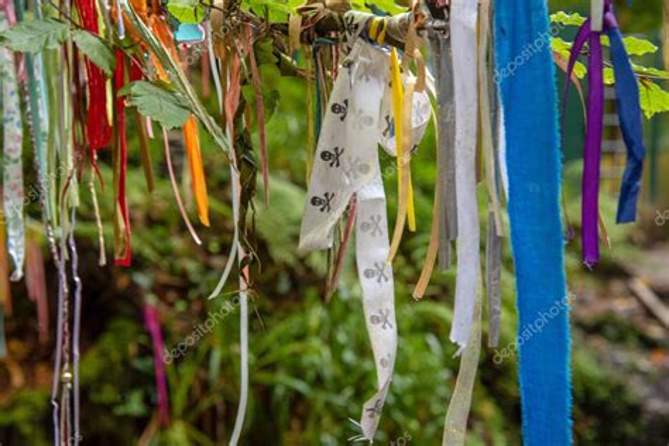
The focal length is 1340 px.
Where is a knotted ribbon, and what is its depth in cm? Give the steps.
Position in the image: (364, 181)
Edges: (356, 40), (370, 438)
Span in the image = sqrt((370 - 356)**2 + (438 - 40)**2) = 398 px
Real span ~ 33.3 cm
Depth = focal length * real span / span in the image = 1340 * 33.3 / 398 = 112.1 cm
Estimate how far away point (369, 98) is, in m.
1.114
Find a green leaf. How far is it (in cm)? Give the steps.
Position in the image: (160, 103)
Edges: (130, 86), (187, 119)
Span in the image = sqrt((187 - 130)**2 + (119 - 86)**2) = 66 px
Real span ~ 5.3 cm
Depth = focal length * real span / span in the image = 1340 * 5.3 / 66 = 107.6 cm
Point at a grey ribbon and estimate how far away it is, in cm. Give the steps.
Position in the image: (445, 144)
Edges: (439, 31), (448, 268)
Span in the image = sqrt((448 - 439)**2 + (268 - 31)**2) = 237 px
Real span ~ 18.2 cm
Depth = focal length * real span / span in the image = 1340 * 18.2 / 237 = 102.9 cm
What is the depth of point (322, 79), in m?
1.197
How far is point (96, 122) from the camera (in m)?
1.313
